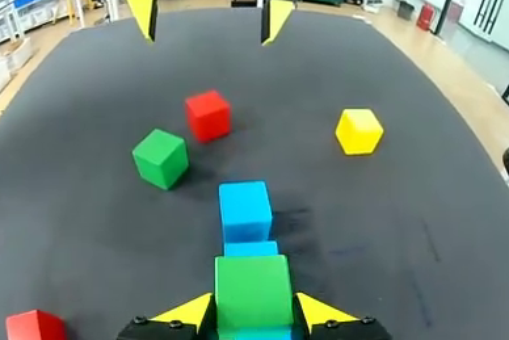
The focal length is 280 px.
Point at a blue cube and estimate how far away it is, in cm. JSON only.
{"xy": [245, 200], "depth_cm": 17.2}
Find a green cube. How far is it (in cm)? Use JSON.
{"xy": [160, 156], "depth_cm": 18.8}
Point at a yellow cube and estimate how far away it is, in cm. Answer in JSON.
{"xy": [358, 133], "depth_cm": 22.8}
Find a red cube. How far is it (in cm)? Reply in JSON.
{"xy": [207, 110], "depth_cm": 22.1}
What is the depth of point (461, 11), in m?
2.694
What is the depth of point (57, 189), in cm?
19.7
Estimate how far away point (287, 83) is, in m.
0.307
